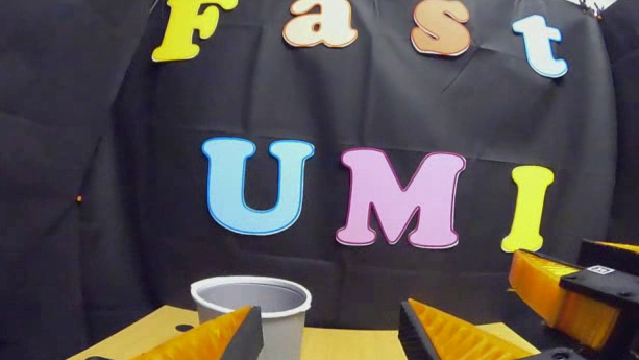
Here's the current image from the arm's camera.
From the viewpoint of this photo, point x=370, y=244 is 97.7 cm away.
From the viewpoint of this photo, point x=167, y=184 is 103.1 cm away.
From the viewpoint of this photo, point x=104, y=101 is 89.5 cm away.
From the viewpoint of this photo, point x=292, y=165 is 101.0 cm away.
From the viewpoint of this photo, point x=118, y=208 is 100.3 cm away.
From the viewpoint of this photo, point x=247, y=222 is 100.4 cm away.
